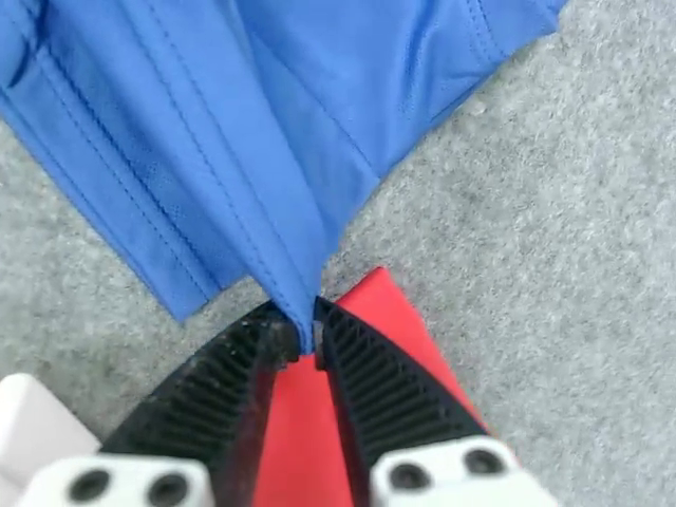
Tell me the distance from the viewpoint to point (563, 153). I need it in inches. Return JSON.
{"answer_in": 8.7}
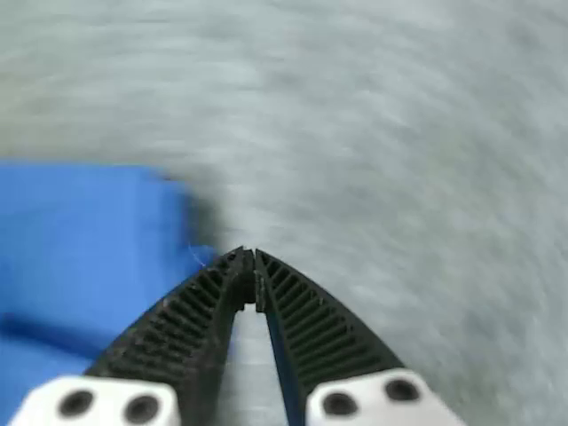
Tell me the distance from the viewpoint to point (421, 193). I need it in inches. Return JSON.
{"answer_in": 6.8}
